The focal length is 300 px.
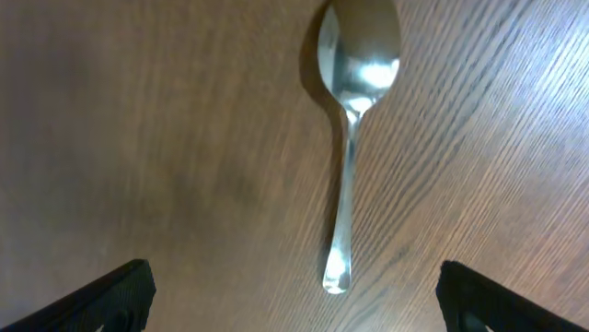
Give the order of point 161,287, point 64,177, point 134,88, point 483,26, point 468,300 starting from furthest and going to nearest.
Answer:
point 161,287 → point 64,177 → point 134,88 → point 483,26 → point 468,300

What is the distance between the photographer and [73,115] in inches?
7.34

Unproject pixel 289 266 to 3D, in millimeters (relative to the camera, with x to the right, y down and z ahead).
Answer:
(-2, 71, 208)

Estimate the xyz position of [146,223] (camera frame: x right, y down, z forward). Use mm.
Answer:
(-101, 41, 207)

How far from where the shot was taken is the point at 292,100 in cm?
17.2

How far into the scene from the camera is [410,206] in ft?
0.61

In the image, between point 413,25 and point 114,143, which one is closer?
point 413,25

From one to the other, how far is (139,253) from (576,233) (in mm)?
288

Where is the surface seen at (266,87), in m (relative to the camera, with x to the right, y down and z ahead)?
(-0.015, -0.044, 0.171)

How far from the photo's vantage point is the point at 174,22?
16.4cm

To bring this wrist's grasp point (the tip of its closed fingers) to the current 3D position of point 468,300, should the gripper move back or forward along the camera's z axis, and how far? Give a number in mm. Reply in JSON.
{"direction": "back", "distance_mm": 17}

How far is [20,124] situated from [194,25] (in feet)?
0.45

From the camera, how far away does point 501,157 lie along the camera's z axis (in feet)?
0.56

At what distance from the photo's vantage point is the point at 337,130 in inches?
6.88

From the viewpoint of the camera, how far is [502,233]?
18.6 cm

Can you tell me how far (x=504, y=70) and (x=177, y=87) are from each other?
182 mm

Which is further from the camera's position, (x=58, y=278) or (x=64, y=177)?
(x=58, y=278)

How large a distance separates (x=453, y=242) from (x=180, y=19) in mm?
211

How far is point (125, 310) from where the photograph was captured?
0.08 m

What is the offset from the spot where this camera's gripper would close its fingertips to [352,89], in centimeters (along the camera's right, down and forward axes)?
(3.3, -7.5, 6.5)

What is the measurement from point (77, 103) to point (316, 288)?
0.648 feet

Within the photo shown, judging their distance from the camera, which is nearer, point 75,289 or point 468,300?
point 468,300

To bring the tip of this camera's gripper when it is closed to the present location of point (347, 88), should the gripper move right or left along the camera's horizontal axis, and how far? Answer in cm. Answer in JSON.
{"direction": "right", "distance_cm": 3.0}

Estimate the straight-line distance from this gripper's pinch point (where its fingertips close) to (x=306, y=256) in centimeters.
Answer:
11.3

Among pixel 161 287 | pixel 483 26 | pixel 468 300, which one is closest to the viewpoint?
pixel 468 300

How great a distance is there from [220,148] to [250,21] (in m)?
0.07

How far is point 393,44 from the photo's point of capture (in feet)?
0.52
